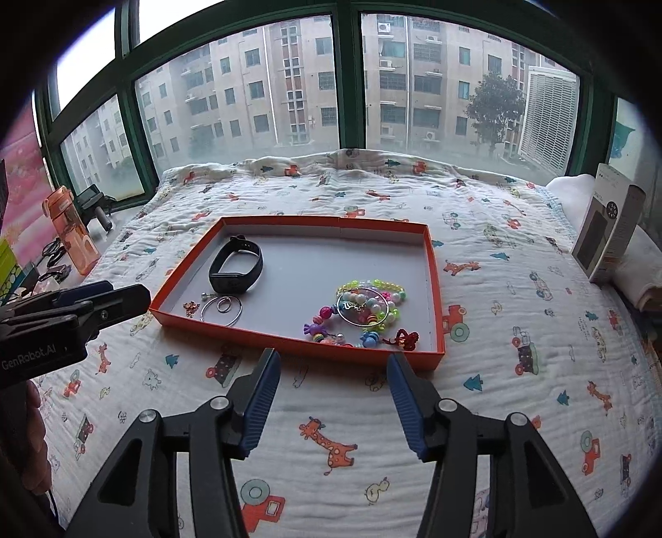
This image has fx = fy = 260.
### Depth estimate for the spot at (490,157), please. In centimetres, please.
roughly 46.3 cm

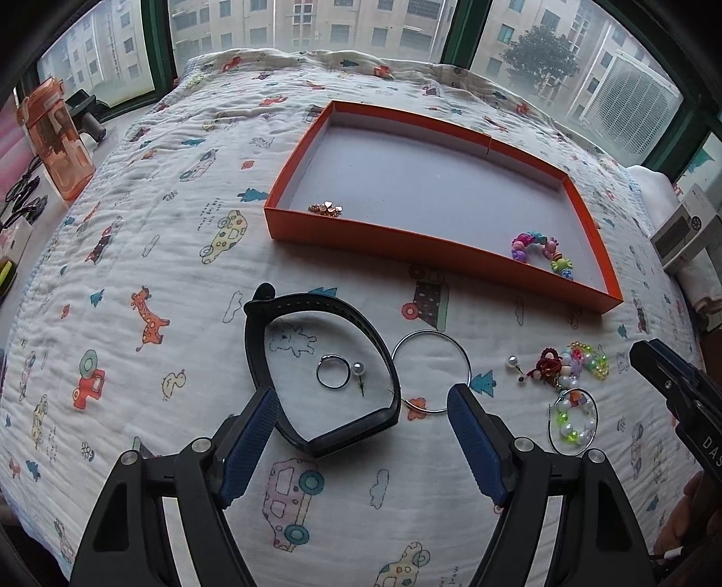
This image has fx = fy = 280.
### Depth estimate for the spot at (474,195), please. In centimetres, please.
roughly 22.8 cm

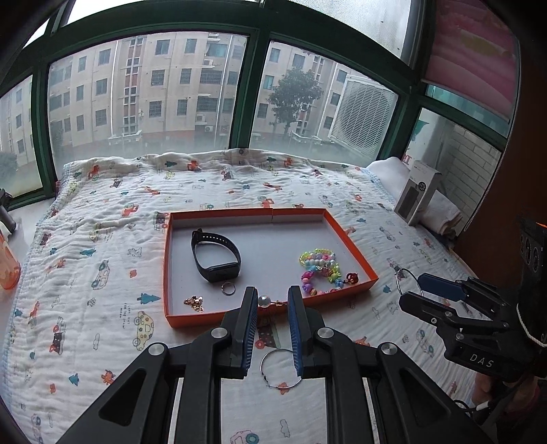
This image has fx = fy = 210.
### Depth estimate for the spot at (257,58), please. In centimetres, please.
roughly 37.7 cm

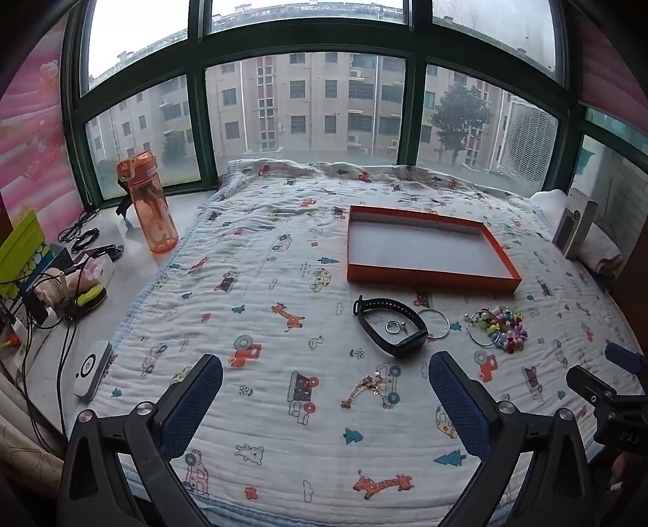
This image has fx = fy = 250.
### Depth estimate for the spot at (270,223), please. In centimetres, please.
roughly 48.3 cm

